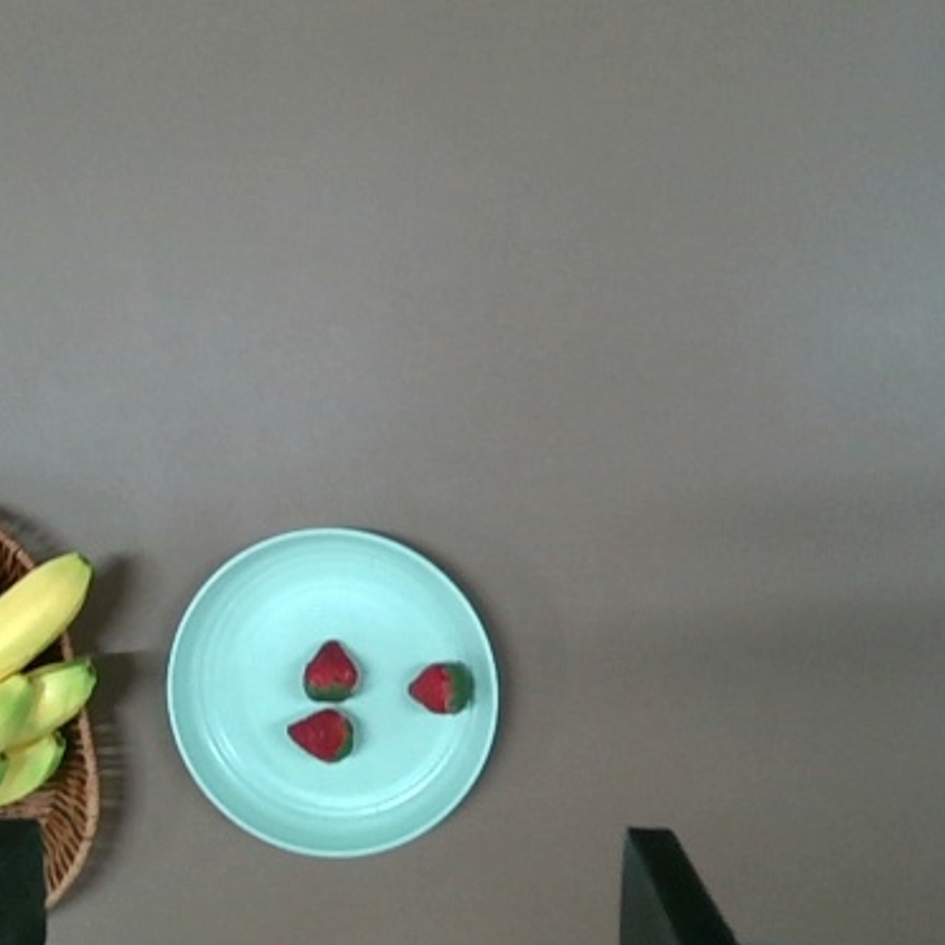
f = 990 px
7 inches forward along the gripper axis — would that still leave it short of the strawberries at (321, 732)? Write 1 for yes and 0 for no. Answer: 1
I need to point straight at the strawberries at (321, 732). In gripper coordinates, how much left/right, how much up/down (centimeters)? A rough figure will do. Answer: Left 3 centimeters, down 10 centimeters
